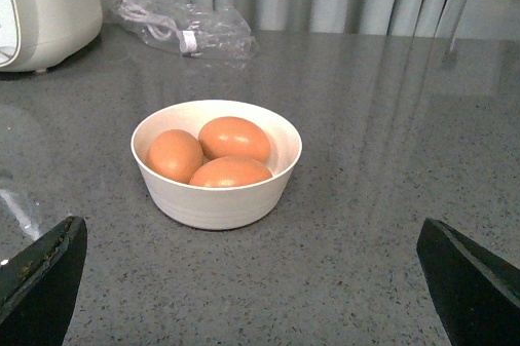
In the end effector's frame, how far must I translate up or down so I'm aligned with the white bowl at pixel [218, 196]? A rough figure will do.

Down 8 cm

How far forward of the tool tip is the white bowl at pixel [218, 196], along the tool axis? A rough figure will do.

Approximately 12 cm

